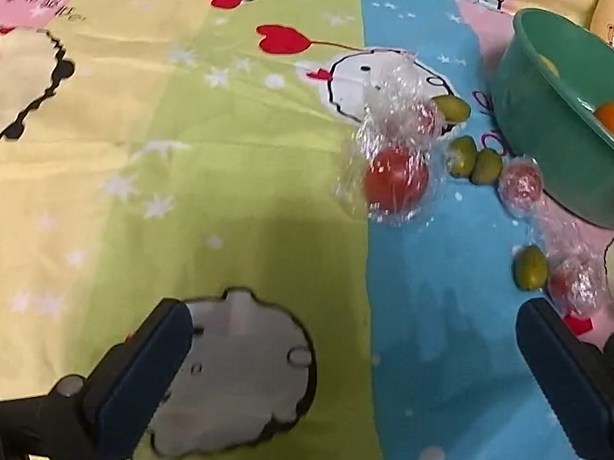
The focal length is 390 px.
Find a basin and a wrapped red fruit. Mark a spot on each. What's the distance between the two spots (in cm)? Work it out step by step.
Basin: at (561, 130), depth ≈ 21.7 cm
Wrapped red fruit: at (395, 179), depth ≈ 19.0 cm
Gap in the image plane ≈ 11.1 cm
Depth gap = 21.7 - 19.0 = 2.7 cm
Distance = √(gap in the image plane² + depth gap²) = √(11.1² + 2.7²) = 11.4 cm
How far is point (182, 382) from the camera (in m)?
0.12
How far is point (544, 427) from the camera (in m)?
0.15
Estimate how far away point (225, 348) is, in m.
0.14
